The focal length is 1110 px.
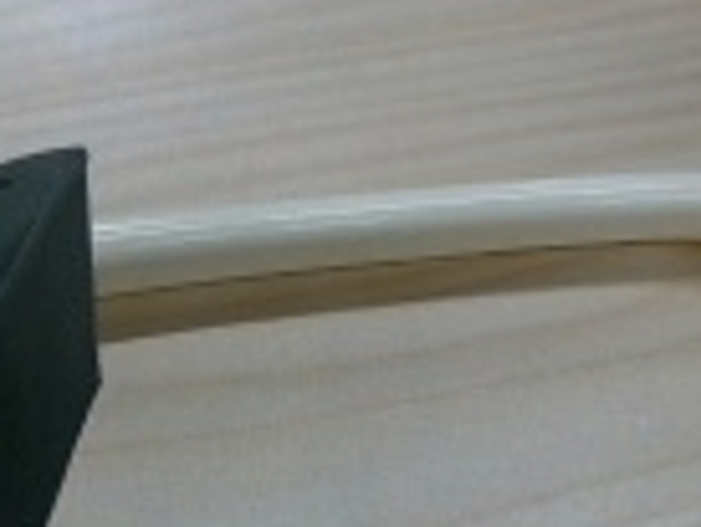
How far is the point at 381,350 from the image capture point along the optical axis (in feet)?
0.59

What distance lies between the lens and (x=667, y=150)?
21.5 centimetres

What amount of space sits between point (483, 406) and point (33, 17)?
11.5 cm

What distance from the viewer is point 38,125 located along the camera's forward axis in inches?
7.75

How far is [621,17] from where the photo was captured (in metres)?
0.24

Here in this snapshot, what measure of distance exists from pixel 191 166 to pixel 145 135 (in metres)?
0.01

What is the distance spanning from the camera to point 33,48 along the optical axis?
0.681 ft

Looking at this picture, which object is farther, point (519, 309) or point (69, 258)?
point (519, 309)

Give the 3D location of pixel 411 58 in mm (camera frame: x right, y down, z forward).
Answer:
(12, -41, 221)

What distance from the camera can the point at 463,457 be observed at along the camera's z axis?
17.0 cm

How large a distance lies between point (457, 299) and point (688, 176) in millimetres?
51

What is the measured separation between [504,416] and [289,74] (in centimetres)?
8.0

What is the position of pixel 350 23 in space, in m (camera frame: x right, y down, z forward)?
(0.000, -0.050, 0.225)

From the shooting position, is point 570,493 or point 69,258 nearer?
point 69,258

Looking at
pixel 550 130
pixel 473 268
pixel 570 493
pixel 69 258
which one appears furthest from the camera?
pixel 550 130

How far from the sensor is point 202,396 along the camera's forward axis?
17.0cm

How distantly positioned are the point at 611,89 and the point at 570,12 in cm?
2.4

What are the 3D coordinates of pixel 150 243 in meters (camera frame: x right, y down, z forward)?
(-0.032, -0.003, 0.176)

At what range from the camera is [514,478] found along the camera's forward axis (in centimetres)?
16.9

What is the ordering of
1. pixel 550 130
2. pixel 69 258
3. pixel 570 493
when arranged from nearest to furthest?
pixel 69 258 → pixel 570 493 → pixel 550 130

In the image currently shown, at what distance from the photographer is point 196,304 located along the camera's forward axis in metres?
0.18

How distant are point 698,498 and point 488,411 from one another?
0.109ft
